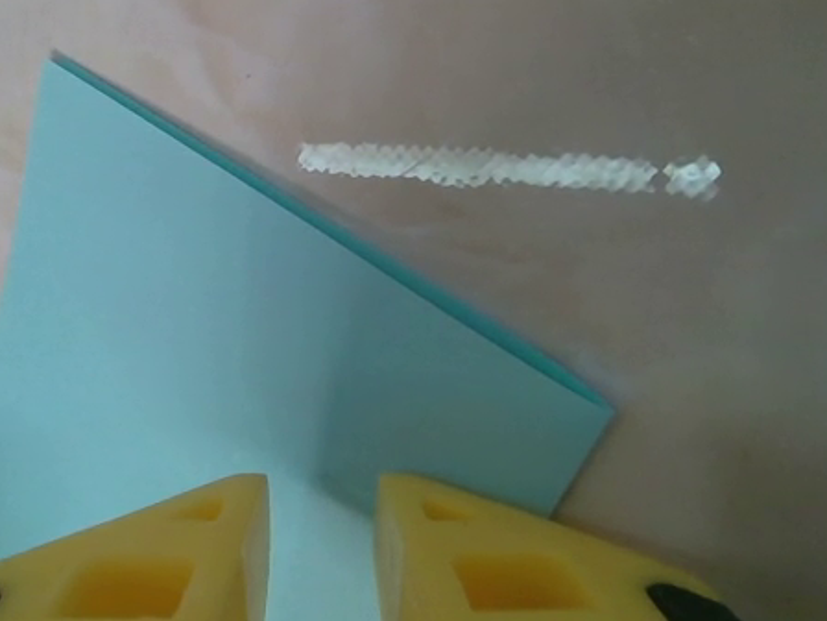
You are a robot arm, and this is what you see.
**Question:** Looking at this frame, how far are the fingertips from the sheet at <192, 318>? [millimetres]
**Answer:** Roughly 33 millimetres.

